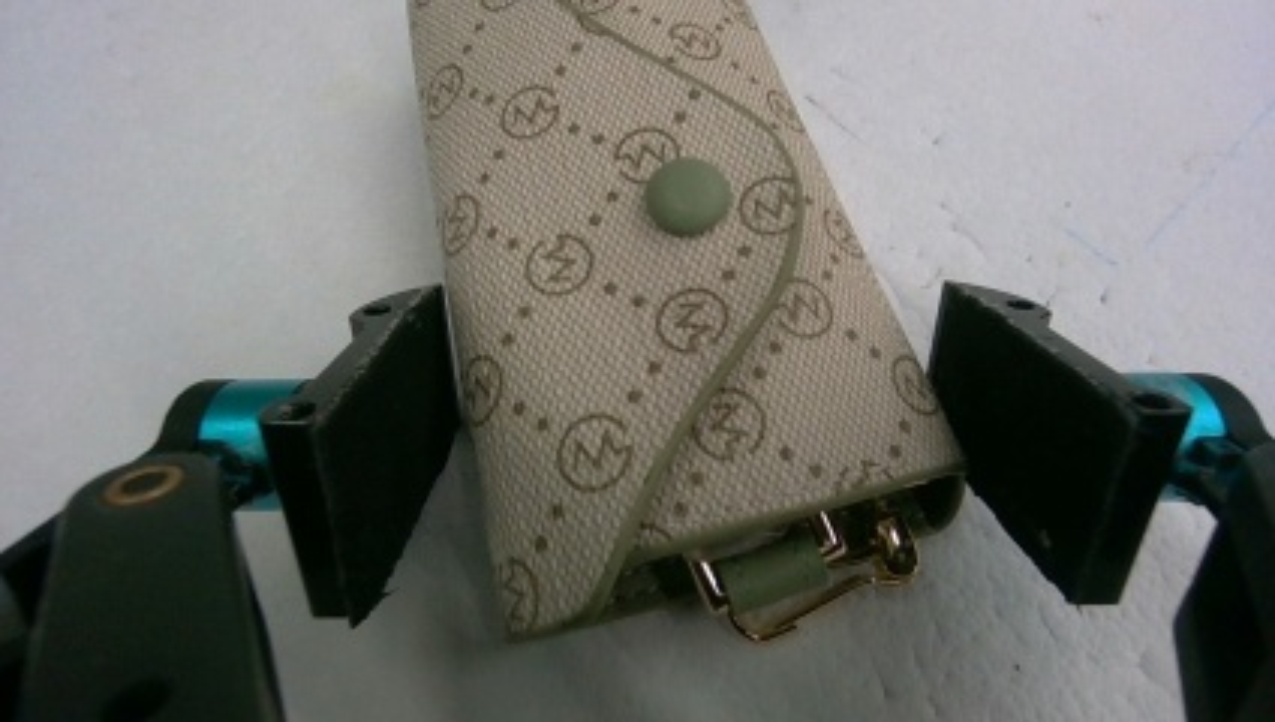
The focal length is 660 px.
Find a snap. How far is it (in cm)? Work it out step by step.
Pixel: (690, 200)
Edges: (645, 197), (732, 197)
Span in pixels = 732 - 645 = 87 px
Real span ≈ 1.0 cm
Depth = focal length × real span / span in pixels = 660 × 1.0 / 87 = 7.6 cm
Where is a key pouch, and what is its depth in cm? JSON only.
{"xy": [663, 302], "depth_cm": 7.3}
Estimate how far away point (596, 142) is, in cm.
8.1
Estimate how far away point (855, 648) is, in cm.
8.7
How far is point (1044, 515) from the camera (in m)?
0.07
